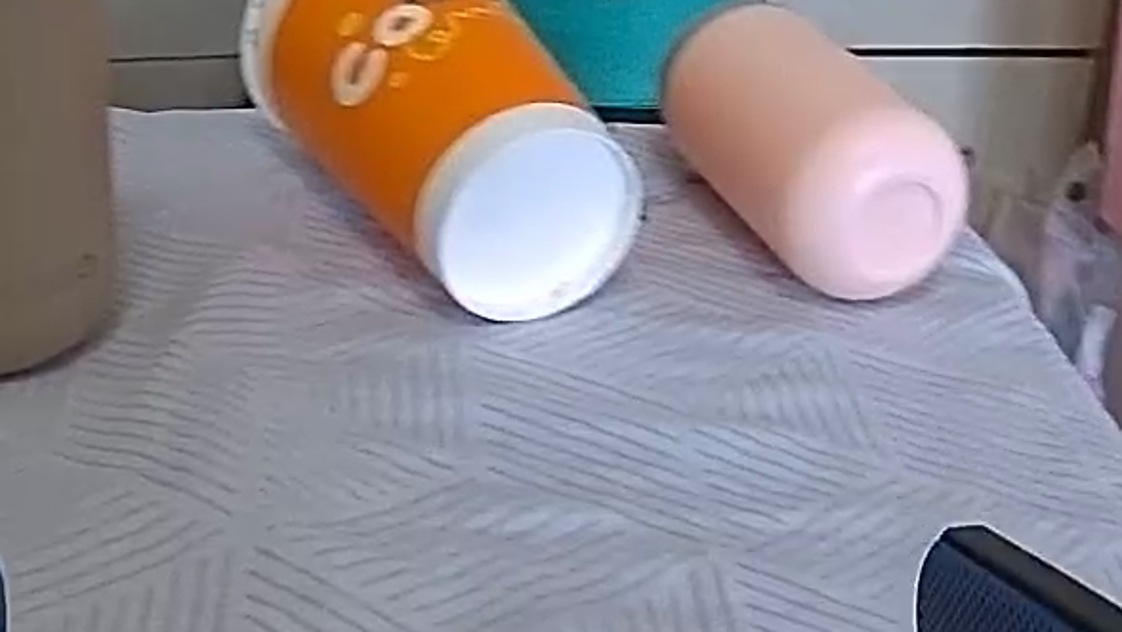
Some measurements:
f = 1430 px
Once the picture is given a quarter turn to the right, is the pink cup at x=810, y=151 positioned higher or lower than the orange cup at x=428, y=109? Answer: lower
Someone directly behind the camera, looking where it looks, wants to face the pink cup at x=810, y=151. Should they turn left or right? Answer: right
